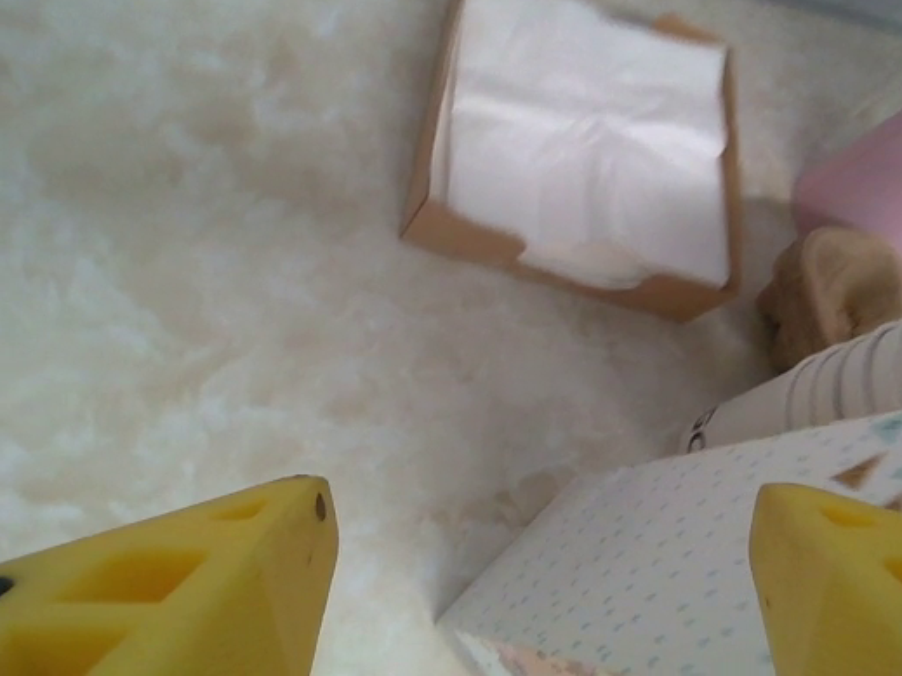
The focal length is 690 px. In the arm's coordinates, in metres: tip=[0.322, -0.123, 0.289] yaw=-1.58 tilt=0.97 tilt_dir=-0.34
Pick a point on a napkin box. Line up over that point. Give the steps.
Napkin box: at (433, 225)
Going straight down, the gripper lands at: (287, 563)
Gap right in the picture ≈ 0.046 m
Gap up in the picture ≈ 0.173 m
Picture right, in the arm's axes = (cos(yaw), sin(yaw)) = (cos(-1.58), sin(-1.58)) = (-0.009, -1.000)
Picture up, in the arm's axes = (-sin(yaw), cos(yaw)) = (1.000, -0.009)
Move = gap right * picture right + gap up * picture up = 0.046 * (-0.009, -1.000) + 0.173 * (1.000, -0.009) = (0.173, -0.048) m
Goal = tip + move = (0.322, -0.123) + (0.173, -0.048) = (0.495, -0.171) m
Distance to move = sqrt(0.173^2 + (-0.048)^2) = 0.180 m
Lined up before the move (within 0.02 m)? 0.180 >= 0.02, so no
